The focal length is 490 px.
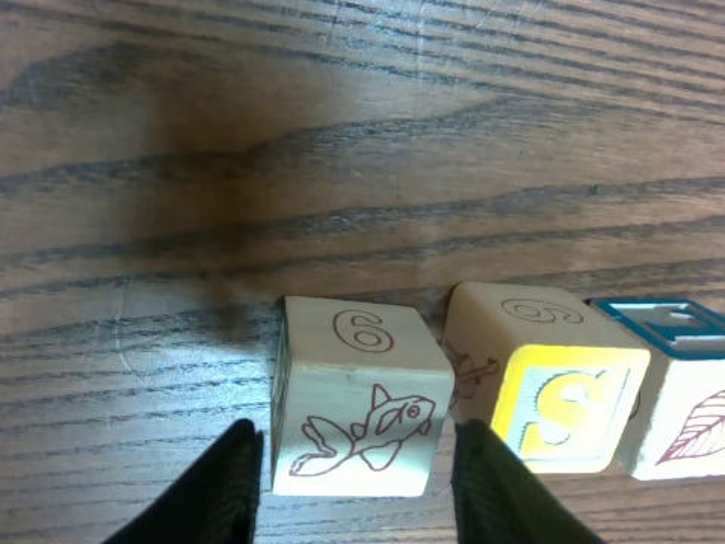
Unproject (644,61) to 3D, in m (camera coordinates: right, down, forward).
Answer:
(0.059, -0.044, 0.104)

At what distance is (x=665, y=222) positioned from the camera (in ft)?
0.390

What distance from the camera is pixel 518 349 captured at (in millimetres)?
87

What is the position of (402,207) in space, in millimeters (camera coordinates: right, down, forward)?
(9, -14, 106)

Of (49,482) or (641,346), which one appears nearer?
(641,346)

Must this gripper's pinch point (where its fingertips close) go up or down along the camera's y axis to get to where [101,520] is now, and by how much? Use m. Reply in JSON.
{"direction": "down", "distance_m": 0.029}

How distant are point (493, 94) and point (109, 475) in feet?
0.408

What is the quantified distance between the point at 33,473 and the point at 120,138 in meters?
0.083

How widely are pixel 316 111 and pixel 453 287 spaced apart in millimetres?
50

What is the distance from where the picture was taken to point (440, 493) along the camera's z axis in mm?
138

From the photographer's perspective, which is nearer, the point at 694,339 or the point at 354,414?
the point at 354,414

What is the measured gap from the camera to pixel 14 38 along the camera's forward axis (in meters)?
0.083

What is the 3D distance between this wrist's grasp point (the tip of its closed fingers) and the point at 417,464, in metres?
0.014

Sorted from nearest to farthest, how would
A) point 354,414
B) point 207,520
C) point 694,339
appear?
point 207,520 < point 354,414 < point 694,339

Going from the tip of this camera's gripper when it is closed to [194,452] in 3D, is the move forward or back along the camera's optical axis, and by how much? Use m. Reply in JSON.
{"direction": "forward", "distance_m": 0.024}

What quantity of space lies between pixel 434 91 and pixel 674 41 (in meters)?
0.053

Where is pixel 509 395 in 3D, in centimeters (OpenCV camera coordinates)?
(2.7, 2.2, 9.0)

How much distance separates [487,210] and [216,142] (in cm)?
5.9

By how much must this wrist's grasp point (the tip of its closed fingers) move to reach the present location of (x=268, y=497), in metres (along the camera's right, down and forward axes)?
(-0.022, 0.025, 0.033)

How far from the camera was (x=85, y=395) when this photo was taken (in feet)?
0.357

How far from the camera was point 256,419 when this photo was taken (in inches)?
4.68

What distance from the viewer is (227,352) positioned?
11.1 cm

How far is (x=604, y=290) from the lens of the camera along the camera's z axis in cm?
12.3

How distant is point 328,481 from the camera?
9.0 cm

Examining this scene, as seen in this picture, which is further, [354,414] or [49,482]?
[49,482]

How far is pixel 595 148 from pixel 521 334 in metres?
0.048

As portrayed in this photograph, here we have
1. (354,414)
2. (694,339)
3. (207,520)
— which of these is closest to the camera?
(207,520)
